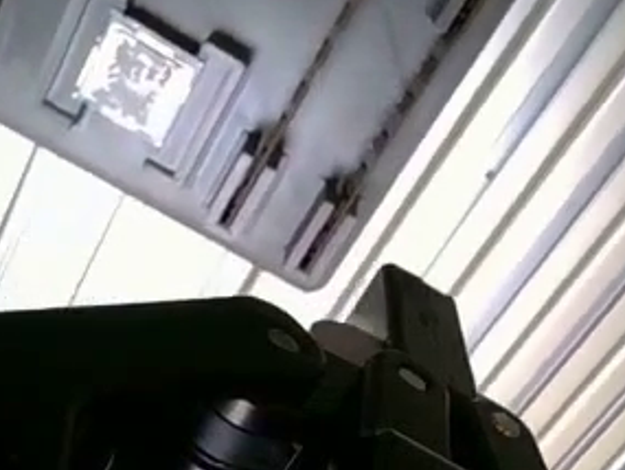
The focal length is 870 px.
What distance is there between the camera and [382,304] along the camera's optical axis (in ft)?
0.471

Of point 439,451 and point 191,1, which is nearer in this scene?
point 439,451

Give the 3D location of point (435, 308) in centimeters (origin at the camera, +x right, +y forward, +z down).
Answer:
(2.1, 14.8, 1.3)

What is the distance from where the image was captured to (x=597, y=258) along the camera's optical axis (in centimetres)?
36.9

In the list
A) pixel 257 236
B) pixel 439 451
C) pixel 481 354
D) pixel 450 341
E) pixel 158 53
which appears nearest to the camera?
pixel 439 451

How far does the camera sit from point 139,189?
1.187 feet

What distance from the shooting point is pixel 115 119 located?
34.1 centimetres

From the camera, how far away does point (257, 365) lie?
0.105m

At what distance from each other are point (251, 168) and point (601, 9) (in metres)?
0.145

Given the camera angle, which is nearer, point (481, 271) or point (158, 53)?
point (158, 53)

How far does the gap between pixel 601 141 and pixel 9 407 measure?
12.20 inches

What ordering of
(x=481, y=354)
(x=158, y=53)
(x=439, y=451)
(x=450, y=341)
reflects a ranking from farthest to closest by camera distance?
(x=481, y=354), (x=158, y=53), (x=450, y=341), (x=439, y=451)

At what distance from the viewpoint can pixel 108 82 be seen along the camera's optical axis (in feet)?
1.103

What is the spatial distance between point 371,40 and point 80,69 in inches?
4.27

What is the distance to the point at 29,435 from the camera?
0.080 m

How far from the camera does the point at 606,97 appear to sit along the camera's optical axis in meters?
0.344

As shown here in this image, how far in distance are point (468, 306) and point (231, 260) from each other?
4.16 inches

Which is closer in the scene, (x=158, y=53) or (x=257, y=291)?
(x=158, y=53)

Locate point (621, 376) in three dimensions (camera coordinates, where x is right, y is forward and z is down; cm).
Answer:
(14.3, 38.9, 6.5)

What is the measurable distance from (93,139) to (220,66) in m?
0.060

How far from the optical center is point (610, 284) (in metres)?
0.373

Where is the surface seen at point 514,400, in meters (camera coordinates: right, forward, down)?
(0.095, 0.397, 0.078)
